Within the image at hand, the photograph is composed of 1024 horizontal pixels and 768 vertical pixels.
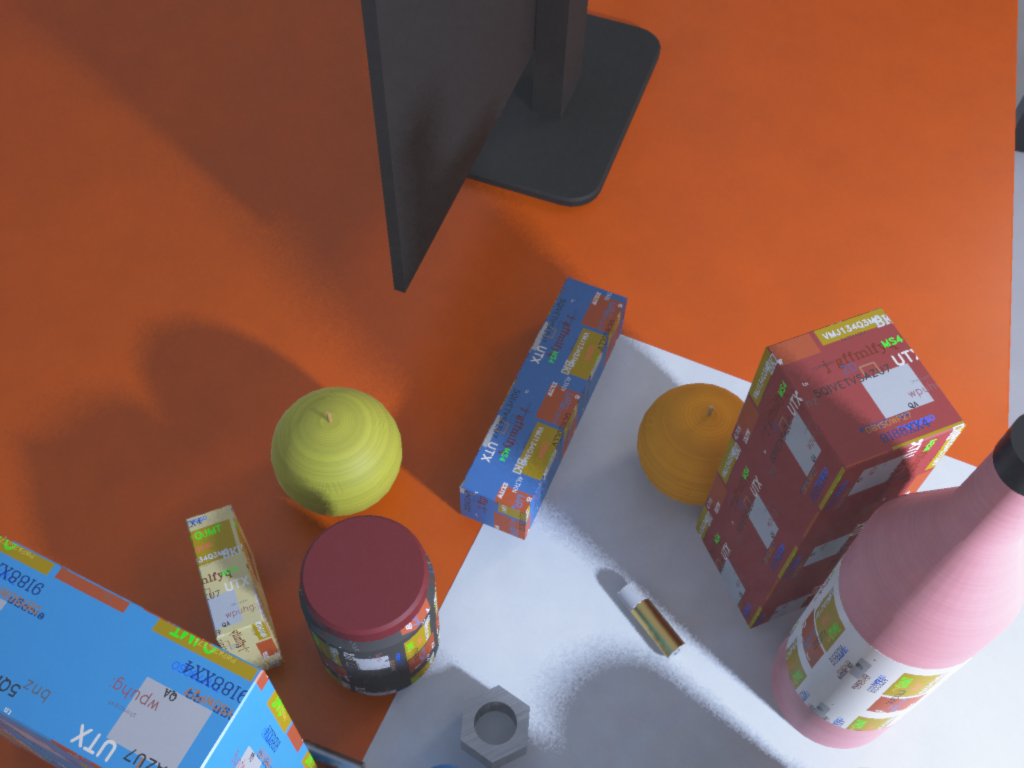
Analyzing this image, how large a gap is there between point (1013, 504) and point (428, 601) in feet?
1.00

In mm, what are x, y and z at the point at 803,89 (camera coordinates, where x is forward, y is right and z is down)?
(942, 254, -256)

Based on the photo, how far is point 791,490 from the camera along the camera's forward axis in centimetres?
55.9

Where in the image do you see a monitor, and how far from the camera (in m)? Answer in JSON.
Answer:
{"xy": [466, 87], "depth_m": 0.713}

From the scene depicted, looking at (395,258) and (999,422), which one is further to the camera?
(999,422)

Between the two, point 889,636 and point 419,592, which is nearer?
point 889,636

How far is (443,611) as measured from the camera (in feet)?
2.23

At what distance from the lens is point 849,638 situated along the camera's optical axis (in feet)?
1.75

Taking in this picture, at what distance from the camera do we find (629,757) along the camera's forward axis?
24.99 inches

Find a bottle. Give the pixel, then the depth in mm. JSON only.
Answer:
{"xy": [908, 604], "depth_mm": 481}

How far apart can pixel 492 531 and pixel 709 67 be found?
1.593ft

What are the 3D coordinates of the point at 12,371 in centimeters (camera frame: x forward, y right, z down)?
(76.9, -35.5, -0.9)

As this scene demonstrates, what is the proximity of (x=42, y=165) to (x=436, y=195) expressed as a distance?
366mm

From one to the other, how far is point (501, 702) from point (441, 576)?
9.7 centimetres

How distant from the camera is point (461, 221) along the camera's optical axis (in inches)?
33.58

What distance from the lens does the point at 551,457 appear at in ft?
2.28

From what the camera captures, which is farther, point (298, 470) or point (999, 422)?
point (999, 422)

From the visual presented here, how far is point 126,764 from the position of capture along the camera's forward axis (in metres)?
0.43

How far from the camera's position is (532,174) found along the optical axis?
86.8cm
